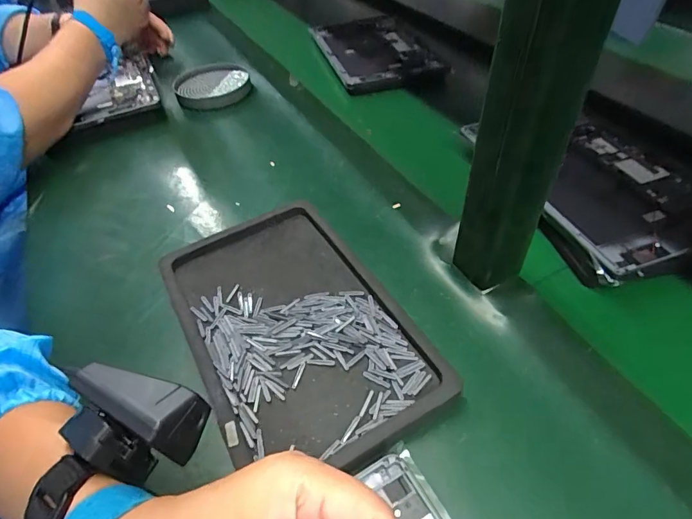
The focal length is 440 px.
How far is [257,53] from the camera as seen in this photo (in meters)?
0.770

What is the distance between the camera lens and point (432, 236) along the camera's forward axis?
421mm

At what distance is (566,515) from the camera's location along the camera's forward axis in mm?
261

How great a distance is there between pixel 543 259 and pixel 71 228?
0.486 meters

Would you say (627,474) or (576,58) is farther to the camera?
(627,474)

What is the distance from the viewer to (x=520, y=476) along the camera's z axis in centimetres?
27.8

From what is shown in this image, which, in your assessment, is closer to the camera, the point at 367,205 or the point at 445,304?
the point at 445,304

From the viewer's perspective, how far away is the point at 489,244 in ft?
1.136

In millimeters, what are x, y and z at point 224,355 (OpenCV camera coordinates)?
(-93, 73, 334)

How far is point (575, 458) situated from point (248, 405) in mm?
219

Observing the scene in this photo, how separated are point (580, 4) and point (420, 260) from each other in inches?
9.13

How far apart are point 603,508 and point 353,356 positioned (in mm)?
179

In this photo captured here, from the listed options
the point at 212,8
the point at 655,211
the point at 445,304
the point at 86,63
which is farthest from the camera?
the point at 212,8

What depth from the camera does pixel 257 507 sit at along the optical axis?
0.164 meters

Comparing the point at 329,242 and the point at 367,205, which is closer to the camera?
the point at 329,242

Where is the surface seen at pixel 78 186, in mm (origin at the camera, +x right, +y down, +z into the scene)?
(-332, -90, 543)

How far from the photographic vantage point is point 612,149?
48.2 centimetres

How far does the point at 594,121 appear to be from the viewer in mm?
523

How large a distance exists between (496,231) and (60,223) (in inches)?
18.15

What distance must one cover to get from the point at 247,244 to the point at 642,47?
2.224ft

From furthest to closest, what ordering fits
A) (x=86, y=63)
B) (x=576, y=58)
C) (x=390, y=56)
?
1. (x=390, y=56)
2. (x=86, y=63)
3. (x=576, y=58)

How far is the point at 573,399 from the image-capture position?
309mm

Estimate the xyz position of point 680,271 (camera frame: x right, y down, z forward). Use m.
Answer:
(0.284, 0.010, 0.373)
